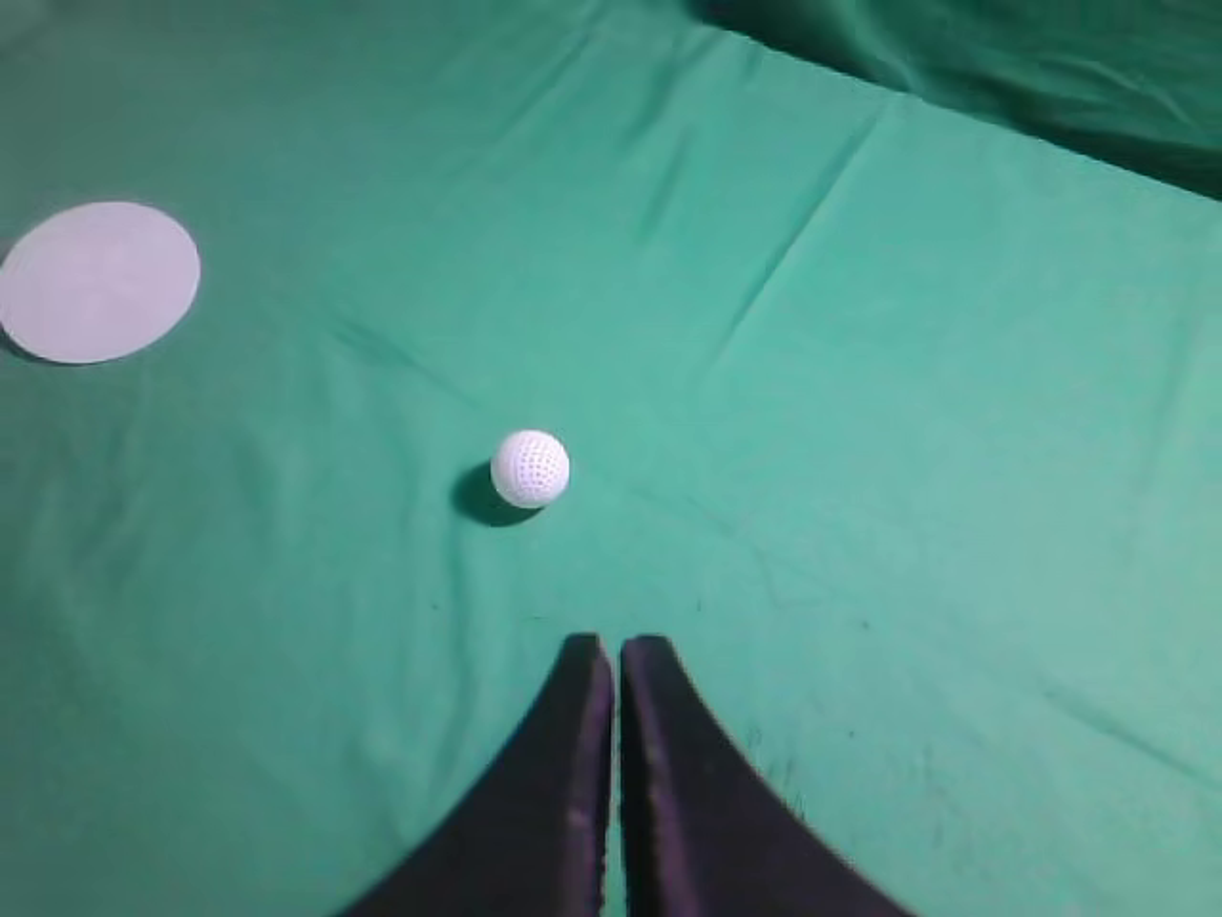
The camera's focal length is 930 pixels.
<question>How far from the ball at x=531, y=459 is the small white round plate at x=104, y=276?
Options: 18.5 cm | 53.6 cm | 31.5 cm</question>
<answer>31.5 cm</answer>
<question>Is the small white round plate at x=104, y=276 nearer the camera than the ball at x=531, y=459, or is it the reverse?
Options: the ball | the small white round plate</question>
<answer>the ball</answer>
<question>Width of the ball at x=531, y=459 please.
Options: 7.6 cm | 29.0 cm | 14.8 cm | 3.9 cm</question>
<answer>3.9 cm</answer>
